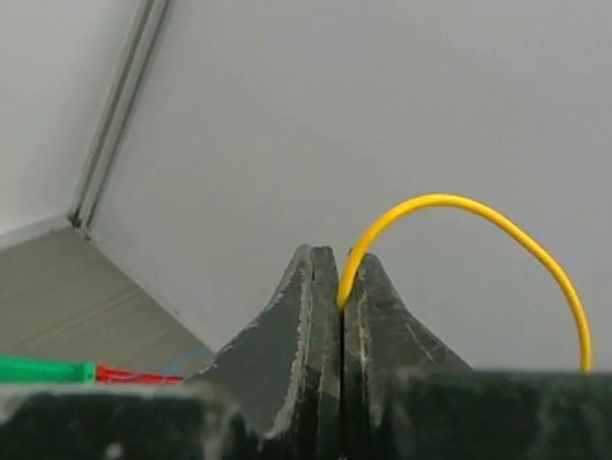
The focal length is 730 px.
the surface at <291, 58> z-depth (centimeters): 86
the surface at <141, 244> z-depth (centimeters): 107
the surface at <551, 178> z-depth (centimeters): 74
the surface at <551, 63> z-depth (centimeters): 71
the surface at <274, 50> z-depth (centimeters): 87
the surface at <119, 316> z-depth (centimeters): 97
